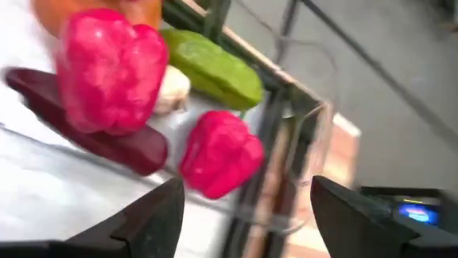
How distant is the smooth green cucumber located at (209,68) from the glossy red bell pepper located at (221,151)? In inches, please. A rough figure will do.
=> 3 inches
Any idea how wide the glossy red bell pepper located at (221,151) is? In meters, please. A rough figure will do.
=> 0.07 meters
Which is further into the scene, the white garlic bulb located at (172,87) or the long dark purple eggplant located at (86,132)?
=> the white garlic bulb
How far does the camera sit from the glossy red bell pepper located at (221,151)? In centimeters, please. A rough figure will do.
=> 23 centimeters
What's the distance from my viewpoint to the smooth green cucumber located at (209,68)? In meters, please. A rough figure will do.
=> 0.25 meters
